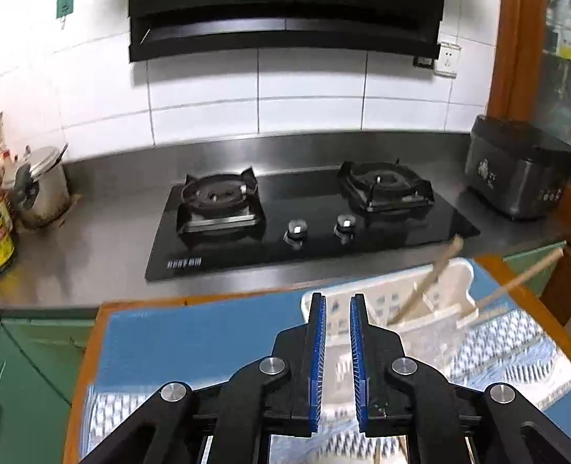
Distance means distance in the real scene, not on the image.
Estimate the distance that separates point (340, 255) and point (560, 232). 26.1 inches
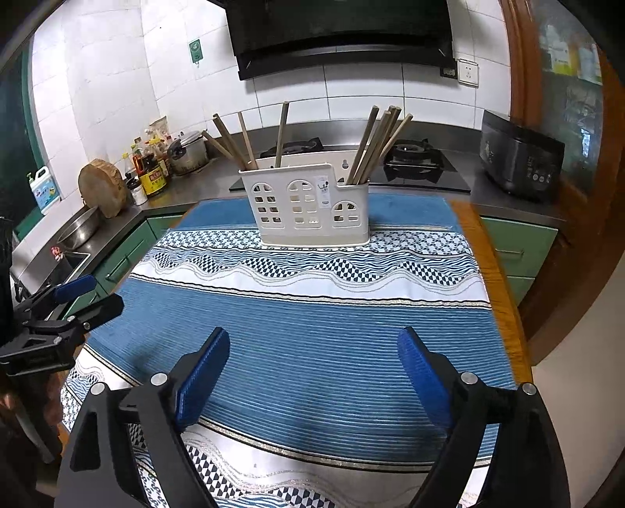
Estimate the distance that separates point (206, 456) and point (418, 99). 47.6 inches
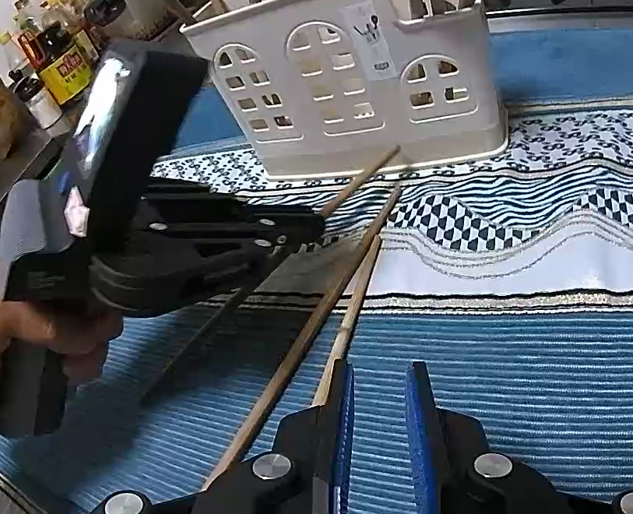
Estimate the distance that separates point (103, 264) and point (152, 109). 2.4 inches
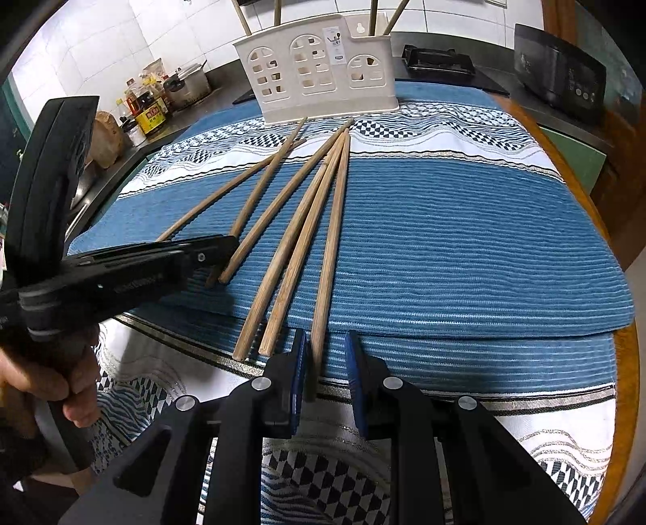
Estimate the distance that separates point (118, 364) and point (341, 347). 7.6 inches
